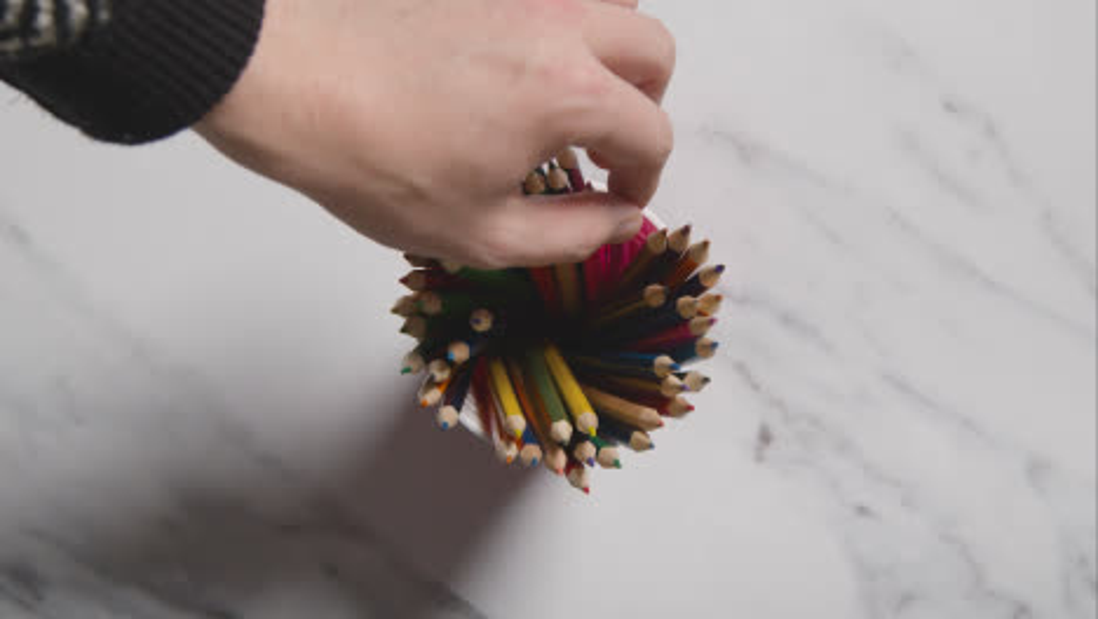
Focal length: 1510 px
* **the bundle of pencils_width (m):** 0.116
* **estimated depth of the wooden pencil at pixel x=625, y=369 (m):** 0.562
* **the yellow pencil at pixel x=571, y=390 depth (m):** 0.547
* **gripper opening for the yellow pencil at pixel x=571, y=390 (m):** 0.006
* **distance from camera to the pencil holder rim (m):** 0.573
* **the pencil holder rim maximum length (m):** 0.106
